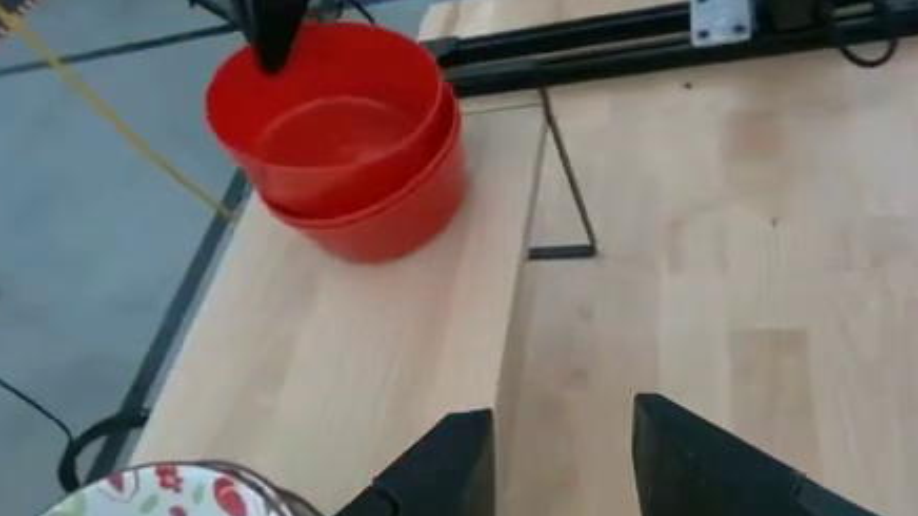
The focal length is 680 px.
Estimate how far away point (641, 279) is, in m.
0.50
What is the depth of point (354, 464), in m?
0.31
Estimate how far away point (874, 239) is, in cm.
46.5
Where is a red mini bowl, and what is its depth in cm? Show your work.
Location: (371, 236)
Edge pixels: (308, 237), (464, 162)
Span in pixels = √((464 − 308)² + (237 − 162)²) = 173 px
Real span ≈ 9.0 cm
Depth = focal length × real span / span in pixels = 680 × 9.0 / 173 = 35.4 cm
